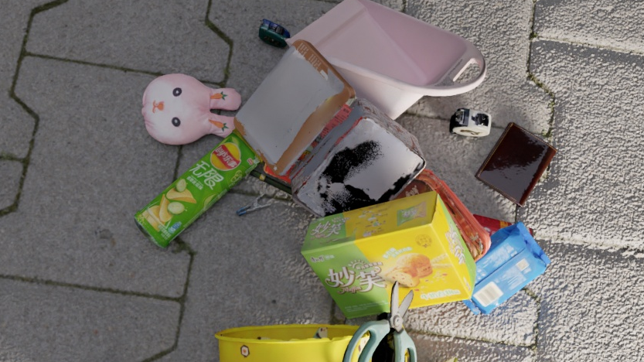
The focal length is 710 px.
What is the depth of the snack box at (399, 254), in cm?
102.8
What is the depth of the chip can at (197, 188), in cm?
112.2
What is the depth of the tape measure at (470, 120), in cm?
119.6
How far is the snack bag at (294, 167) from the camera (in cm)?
117.1
